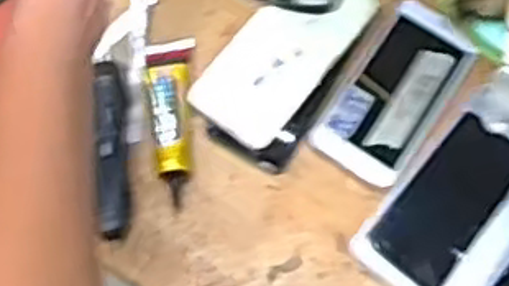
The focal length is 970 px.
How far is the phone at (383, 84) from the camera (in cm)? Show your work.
Edge pixels: (446, 19), (343, 169)
Actual size across the line of sight ≈ 15.1 cm
Size in the image = √((446 - 343)² + (169 - 19)²) = 182 px
Distance = focal length × actual size / size in the image = 970 × 15.1 / 182 = 80.5 cm
